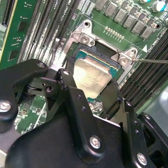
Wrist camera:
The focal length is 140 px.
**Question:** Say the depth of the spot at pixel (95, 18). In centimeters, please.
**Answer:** approximately 13.1 cm

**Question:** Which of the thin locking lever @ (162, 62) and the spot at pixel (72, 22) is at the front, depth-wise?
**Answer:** the thin locking lever @ (162, 62)

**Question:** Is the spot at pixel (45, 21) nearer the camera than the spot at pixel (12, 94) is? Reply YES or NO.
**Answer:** NO

